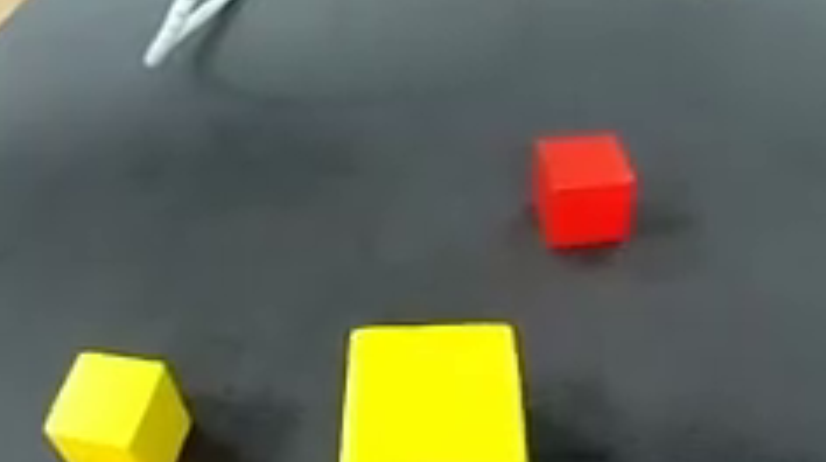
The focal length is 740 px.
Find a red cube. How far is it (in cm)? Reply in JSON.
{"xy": [586, 190], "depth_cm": 26.0}
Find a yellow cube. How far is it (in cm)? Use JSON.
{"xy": [120, 421], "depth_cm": 18.8}
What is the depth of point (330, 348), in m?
0.244
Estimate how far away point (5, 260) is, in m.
0.280
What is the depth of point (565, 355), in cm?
23.9
